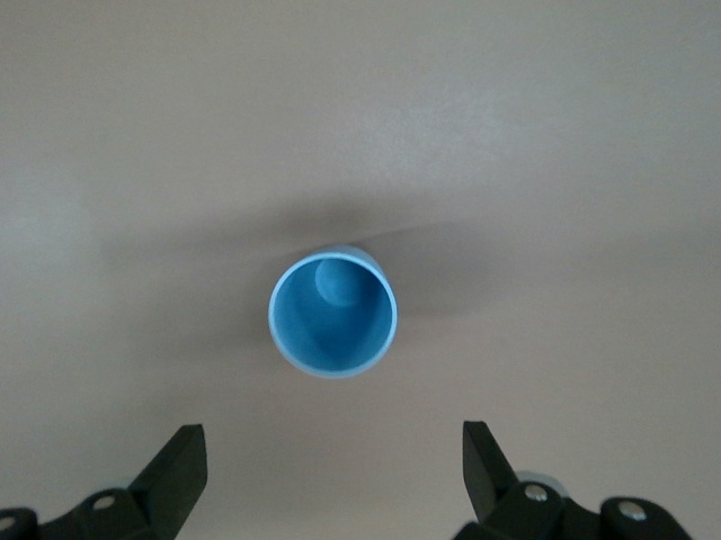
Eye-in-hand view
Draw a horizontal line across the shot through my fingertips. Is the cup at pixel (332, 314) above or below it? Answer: above
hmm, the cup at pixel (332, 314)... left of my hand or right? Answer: left
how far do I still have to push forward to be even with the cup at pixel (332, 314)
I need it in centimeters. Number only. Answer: 19.8
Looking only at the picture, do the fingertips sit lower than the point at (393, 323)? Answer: yes
